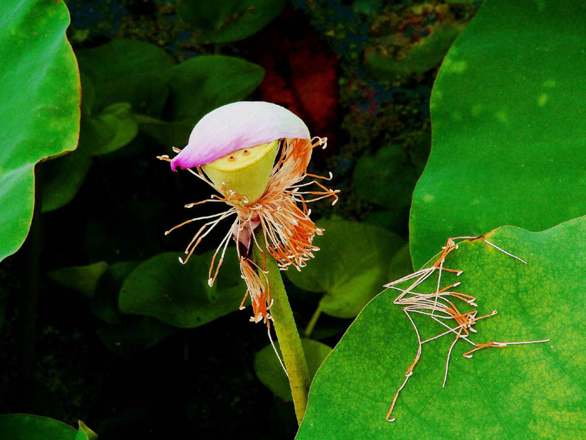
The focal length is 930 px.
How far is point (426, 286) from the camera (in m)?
0.388
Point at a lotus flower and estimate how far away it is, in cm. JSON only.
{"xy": [256, 187], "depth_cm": 36.4}
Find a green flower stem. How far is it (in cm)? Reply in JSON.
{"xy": [286, 332], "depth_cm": 40.7}
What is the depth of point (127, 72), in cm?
60.9
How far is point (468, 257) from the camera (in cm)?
39.0
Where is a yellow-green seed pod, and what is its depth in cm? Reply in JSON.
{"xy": [244, 171], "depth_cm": 35.1}
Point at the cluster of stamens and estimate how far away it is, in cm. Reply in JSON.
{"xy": [271, 219], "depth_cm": 37.4}
